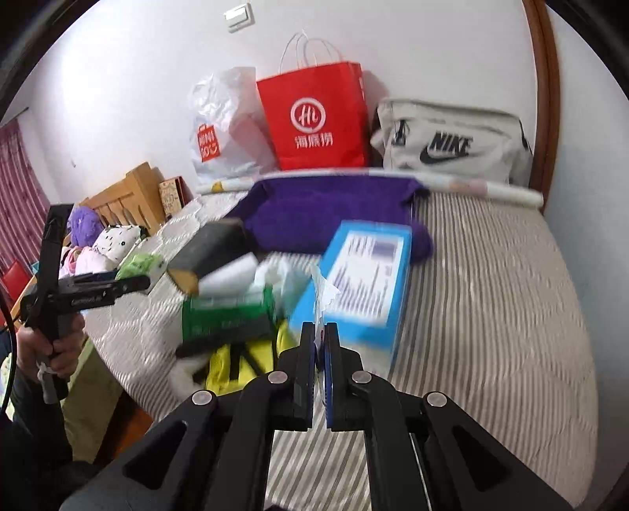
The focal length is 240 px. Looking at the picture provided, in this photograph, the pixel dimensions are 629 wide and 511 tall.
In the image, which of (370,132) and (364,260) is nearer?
(364,260)

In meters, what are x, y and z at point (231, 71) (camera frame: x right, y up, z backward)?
(-0.222, 0.496, -0.433)

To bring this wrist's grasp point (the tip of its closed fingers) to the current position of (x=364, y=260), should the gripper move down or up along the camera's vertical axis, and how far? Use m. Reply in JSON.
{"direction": "up", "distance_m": 0.044}

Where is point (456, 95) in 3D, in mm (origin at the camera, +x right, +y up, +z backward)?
(340, 427, -414)

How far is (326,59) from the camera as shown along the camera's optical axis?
0.450 metres

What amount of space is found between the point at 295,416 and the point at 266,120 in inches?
26.75

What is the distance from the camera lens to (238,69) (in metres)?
0.434

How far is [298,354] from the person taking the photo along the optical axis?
0.093 m

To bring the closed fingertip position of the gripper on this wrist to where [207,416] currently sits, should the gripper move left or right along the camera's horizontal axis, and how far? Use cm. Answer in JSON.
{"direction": "left", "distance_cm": 3.4}

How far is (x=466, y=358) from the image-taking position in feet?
0.656

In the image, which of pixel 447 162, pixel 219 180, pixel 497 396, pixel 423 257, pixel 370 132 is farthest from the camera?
pixel 219 180

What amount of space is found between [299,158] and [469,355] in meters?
0.557

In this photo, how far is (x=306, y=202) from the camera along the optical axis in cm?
47.0

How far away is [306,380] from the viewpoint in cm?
7.7

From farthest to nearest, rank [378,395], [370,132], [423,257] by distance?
[370,132] > [423,257] > [378,395]

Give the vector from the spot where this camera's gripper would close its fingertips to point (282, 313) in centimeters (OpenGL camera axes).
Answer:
(-4.0, -1.2, -12.0)

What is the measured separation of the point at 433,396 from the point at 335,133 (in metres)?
0.550

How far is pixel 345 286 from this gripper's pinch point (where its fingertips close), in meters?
0.095

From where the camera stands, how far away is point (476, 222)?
13.72 inches

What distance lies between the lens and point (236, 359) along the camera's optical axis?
0.758ft

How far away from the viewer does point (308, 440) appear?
17.5 cm

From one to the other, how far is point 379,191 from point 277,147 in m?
0.307

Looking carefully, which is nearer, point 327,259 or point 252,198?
point 327,259

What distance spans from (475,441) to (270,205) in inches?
19.81

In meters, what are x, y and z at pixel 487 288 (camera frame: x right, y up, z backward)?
(0.213, -0.027, -0.254)

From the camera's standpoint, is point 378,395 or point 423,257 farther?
point 423,257

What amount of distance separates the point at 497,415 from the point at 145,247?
2.405 feet
